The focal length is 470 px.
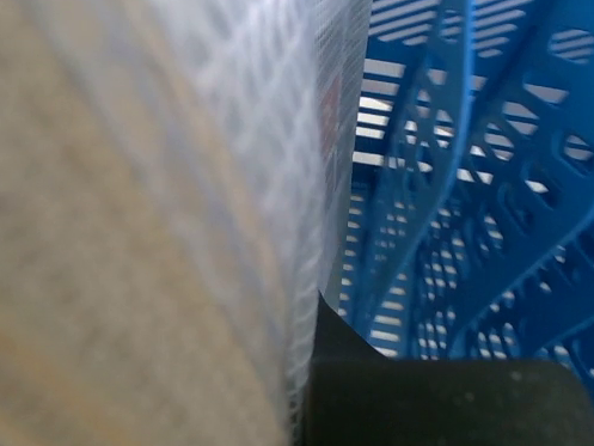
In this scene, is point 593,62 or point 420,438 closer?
point 420,438

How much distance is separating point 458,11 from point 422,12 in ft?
0.234

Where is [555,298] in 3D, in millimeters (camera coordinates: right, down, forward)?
(150, 44, 268)

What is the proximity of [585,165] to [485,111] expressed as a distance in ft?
0.375

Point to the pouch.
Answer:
[99,165]

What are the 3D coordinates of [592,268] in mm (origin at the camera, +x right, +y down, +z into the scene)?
(155, 24, 241)

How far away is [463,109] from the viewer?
16.6 cm

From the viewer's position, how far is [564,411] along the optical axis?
0.031 metres

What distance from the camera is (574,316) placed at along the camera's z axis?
250 mm

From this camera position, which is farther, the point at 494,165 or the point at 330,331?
the point at 494,165

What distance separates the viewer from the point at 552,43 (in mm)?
213

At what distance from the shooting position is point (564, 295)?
260 millimetres

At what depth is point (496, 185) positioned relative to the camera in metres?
0.253

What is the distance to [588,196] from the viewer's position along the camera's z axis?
17.2 cm

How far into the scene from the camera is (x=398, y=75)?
0.988ft

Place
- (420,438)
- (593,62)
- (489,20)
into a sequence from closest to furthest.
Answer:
(420,438) < (593,62) < (489,20)

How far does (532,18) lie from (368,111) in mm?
136
